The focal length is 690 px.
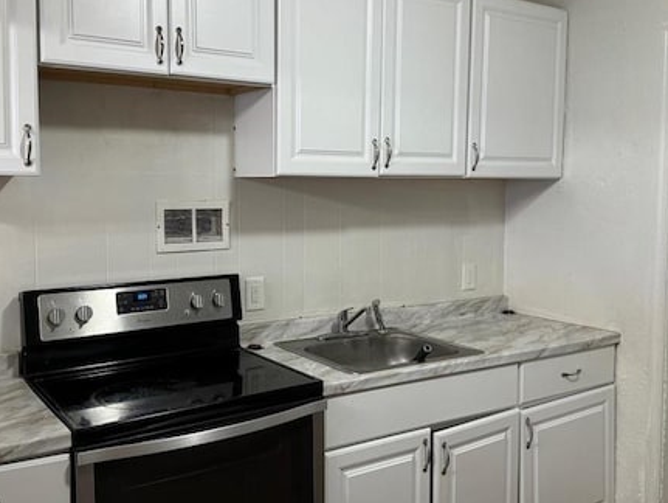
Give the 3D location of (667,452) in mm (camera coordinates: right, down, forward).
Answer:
(1286, 774, 2719)

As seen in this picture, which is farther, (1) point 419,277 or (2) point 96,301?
(1) point 419,277

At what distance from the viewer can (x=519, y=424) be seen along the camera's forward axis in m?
2.48

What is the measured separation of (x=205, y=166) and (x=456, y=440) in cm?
124

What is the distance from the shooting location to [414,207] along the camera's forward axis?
2.90 meters

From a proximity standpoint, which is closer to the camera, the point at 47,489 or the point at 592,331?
the point at 47,489

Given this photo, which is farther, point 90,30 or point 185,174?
point 185,174

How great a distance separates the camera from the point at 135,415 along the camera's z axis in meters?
1.65

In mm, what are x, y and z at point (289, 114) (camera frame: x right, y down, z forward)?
(-142, -431, 2148)

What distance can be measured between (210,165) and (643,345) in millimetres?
1783

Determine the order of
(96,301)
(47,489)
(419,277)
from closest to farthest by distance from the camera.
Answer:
(47,489) → (96,301) → (419,277)

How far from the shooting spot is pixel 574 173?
9.55 feet

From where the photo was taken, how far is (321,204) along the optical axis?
2.63m

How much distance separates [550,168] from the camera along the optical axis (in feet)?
9.47

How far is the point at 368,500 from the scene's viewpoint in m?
2.11

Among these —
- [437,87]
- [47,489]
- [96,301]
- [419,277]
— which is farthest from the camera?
[419,277]

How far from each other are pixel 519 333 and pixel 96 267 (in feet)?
5.30

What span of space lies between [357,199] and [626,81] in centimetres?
115

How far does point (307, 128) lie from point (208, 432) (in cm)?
99

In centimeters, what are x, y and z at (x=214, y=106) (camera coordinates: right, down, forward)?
(-41, -49, 233)

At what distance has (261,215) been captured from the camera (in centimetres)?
248

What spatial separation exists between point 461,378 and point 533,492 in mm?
602

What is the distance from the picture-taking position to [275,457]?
190 centimetres
